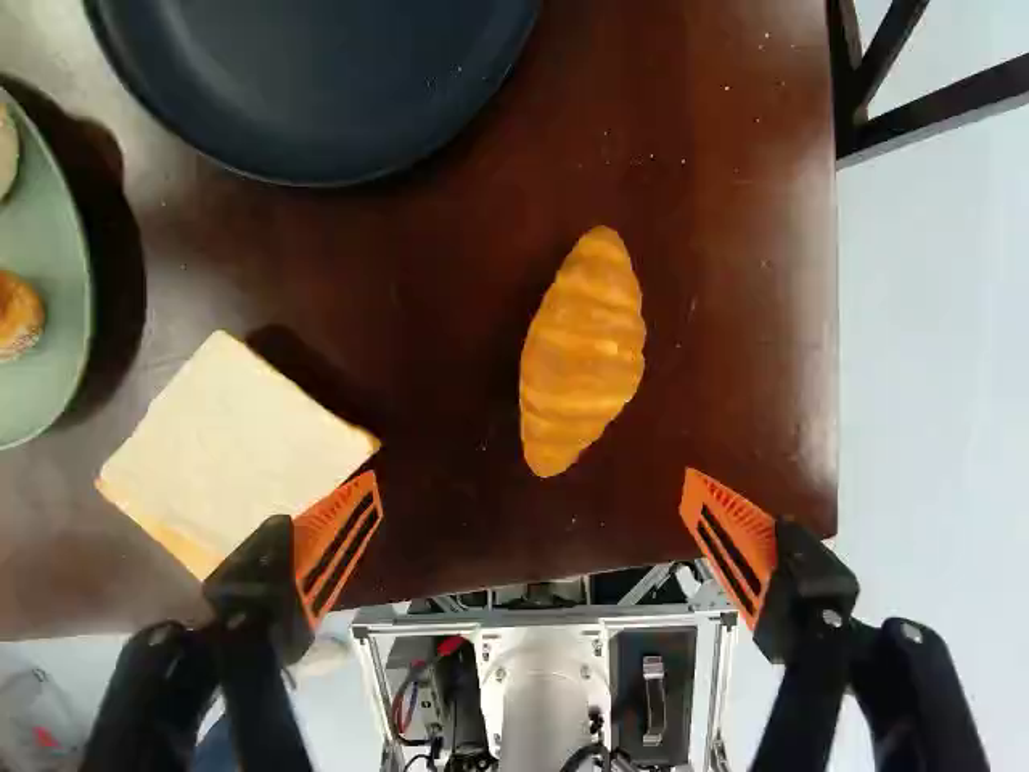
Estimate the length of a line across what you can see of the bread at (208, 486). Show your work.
Real size ~ 12.9 cm
Edges: (159, 543), (296, 387)
Size in the image = sqrt((296 - 159)**2 + (543 - 387)**2) = 208 px
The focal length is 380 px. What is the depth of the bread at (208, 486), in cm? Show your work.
Distance = focal length * real size / size in the image = 380 * 12.9 / 208 = 23.6 cm
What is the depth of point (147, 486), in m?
0.22
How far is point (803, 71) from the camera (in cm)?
19.5
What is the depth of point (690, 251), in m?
0.22
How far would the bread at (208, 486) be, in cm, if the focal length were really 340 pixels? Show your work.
Distance = focal length * real size / size in the image = 340 * 12.9 / 208 = 21.1 cm
